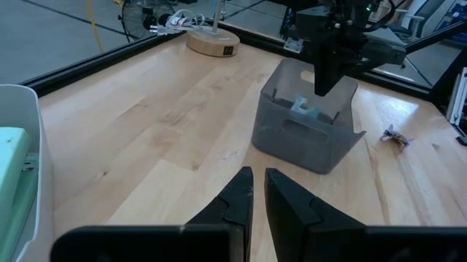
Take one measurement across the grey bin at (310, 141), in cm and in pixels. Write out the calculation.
Physical size ≈ 13.0 cm
Opposite edges: (259, 100), (363, 135)
Apparent size = √((363 - 259)² + (135 - 100)²) = 110 px
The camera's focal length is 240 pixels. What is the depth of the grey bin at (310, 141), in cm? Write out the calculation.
Distance from the camera = focal length · physical size / apparent size = 240 · 13.0 / 110 = 28.4 cm
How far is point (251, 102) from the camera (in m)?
0.44
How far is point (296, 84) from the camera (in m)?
0.45
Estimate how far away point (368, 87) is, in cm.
64.0
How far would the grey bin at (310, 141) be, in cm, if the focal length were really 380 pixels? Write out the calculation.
Distance from the camera = focal length · physical size / apparent size = 380 · 13.0 / 110 = 44.9 cm
